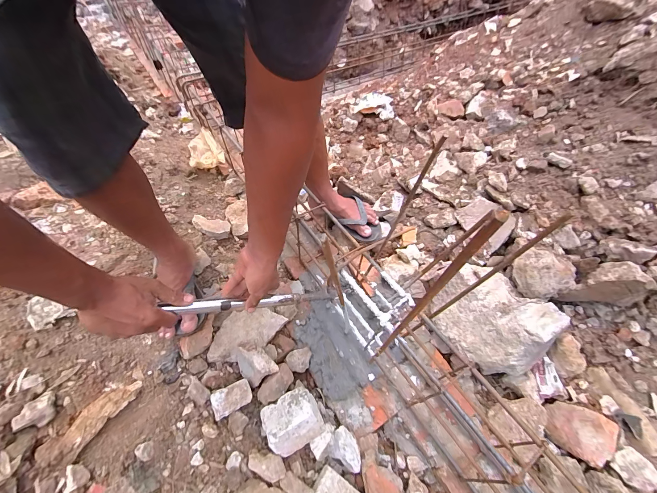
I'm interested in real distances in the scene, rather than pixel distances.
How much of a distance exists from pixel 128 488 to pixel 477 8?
2.359 metres

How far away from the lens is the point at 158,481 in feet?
1.616

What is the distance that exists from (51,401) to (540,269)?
95.4 centimetres

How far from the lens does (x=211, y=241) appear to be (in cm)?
81.2

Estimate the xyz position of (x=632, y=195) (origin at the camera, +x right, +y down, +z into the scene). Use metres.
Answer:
(0.671, -0.112, 0.643)

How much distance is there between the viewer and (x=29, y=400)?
469 millimetres

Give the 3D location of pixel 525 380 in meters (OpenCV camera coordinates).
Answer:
(0.429, 0.291, 0.634)

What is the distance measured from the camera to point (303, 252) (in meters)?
0.841

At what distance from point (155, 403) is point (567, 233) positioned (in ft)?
3.084

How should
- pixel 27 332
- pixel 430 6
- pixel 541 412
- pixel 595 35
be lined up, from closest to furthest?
pixel 27 332 < pixel 541 412 < pixel 595 35 < pixel 430 6

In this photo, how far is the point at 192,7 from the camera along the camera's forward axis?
413 mm

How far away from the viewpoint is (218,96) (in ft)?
1.925

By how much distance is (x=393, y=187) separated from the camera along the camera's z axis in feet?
2.995

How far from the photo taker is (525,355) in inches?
23.29

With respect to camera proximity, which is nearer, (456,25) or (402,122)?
(402,122)

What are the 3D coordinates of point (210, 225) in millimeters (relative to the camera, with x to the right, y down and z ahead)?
(-334, -59, 823)

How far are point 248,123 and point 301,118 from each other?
7.2 centimetres

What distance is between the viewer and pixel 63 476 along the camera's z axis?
45.2 centimetres

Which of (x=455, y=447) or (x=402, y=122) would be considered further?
(x=402, y=122)

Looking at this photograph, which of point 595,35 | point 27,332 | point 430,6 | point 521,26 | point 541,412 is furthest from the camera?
point 430,6

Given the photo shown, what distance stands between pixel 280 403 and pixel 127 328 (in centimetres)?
31.5

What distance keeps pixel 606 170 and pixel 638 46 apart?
312 millimetres

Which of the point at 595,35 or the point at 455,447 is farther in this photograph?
the point at 595,35
